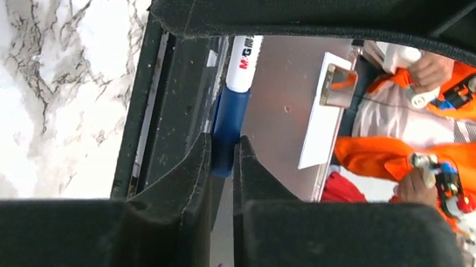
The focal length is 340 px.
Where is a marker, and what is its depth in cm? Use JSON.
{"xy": [231, 105], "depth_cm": 13.1}
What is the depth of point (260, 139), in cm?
45.1
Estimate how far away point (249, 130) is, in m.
0.419
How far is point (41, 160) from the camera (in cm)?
20.5
